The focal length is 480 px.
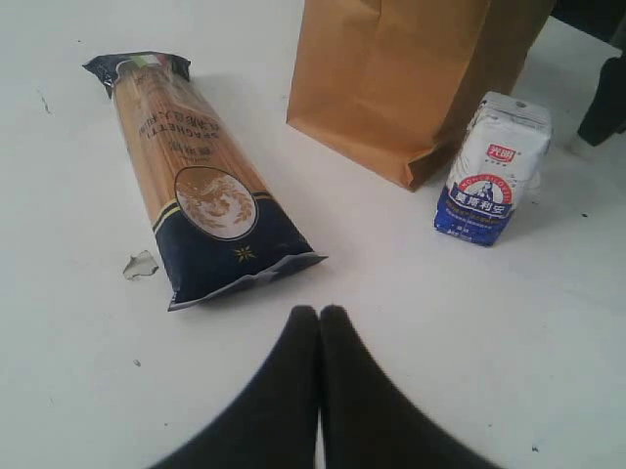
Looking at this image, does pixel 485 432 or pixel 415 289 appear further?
pixel 415 289

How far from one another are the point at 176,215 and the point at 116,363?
89 mm

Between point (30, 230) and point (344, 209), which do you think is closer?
point (30, 230)

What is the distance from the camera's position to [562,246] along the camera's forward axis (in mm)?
379

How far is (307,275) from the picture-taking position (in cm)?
32.0

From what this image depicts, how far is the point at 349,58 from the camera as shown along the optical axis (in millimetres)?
375

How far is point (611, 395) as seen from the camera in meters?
0.285

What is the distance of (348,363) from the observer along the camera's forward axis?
8.7cm

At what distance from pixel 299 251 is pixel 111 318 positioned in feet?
0.375

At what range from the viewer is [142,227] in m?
0.330

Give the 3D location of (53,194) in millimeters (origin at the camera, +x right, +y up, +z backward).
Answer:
(-180, 12, -339)

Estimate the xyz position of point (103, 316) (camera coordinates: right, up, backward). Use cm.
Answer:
(-11.8, -5.9, -27.5)

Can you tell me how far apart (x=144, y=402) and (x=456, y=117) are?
30.2 cm

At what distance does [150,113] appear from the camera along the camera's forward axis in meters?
0.363

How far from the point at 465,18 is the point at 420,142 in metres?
0.099

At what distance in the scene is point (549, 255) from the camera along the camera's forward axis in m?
0.369

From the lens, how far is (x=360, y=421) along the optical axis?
7.0 cm

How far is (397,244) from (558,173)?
0.208 metres

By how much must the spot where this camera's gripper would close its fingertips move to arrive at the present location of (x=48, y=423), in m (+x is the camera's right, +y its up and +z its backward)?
(-0.125, -0.067, -0.109)

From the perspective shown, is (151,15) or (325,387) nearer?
(325,387)

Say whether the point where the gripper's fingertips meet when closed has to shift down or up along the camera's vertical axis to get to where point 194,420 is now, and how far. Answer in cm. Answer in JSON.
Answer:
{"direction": "down", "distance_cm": 7.1}

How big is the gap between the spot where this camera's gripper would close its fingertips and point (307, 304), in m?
0.185

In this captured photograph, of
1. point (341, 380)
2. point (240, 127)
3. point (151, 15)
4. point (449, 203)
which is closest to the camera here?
point (341, 380)

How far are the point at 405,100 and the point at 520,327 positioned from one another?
7.14 inches

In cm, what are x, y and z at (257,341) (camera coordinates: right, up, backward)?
(-3.1, -7.4, -27.8)

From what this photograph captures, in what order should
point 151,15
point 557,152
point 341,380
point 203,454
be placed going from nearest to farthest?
point 203,454 → point 341,380 → point 557,152 → point 151,15

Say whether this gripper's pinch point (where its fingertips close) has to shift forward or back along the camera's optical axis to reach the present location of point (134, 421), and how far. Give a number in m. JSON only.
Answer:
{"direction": "forward", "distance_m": 0.116}
